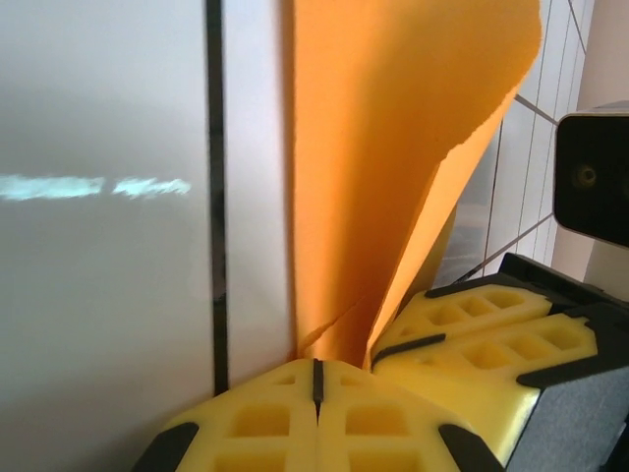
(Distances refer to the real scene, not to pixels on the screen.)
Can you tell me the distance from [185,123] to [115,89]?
1.2 cm

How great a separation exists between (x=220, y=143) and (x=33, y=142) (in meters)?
0.029

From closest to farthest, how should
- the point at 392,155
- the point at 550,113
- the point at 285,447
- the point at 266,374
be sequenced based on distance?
1. the point at 285,447
2. the point at 266,374
3. the point at 392,155
4. the point at 550,113

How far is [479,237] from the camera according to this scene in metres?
0.217

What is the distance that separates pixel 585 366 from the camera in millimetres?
96

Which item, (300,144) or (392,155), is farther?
(392,155)

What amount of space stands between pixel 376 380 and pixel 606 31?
0.642 meters

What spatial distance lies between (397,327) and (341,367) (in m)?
0.040

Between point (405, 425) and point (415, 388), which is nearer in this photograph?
point (405, 425)

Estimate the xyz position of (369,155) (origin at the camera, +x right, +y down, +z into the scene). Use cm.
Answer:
(1.5, -2.2, 10.3)

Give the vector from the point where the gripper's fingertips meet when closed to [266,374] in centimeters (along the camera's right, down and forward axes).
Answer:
(-1.1, -0.6, -1.2)

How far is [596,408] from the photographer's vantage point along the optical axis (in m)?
0.098

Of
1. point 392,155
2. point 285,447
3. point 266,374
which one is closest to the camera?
point 285,447

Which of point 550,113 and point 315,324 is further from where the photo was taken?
point 550,113

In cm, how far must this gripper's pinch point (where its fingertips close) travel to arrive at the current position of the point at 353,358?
2.5

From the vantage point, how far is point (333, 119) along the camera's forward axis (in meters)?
0.091

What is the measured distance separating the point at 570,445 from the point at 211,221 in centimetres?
10.7

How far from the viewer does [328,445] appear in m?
0.058

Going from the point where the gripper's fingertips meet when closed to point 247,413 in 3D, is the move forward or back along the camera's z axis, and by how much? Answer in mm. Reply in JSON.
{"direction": "back", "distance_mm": 22}

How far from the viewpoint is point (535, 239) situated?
389mm

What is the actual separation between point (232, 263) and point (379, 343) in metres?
0.058

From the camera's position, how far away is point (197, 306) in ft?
0.230

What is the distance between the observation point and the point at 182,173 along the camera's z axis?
0.064m

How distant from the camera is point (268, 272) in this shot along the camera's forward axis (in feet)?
0.275

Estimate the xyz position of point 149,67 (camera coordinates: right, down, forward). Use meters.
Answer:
(-0.024, -0.025, 0.057)

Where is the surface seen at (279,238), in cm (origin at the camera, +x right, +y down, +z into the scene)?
(-0.7, 0.0, 8.5)

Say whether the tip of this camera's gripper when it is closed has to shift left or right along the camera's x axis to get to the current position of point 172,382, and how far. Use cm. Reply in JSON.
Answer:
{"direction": "left", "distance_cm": 2.6}
